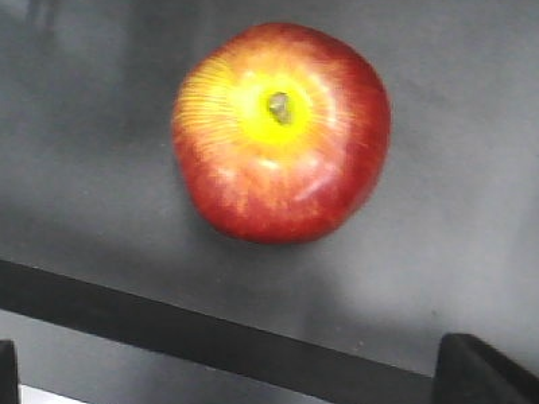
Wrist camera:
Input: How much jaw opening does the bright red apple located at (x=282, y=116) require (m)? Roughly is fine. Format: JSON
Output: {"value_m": 0.07}
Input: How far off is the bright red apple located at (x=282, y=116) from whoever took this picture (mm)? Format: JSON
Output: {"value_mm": 215}
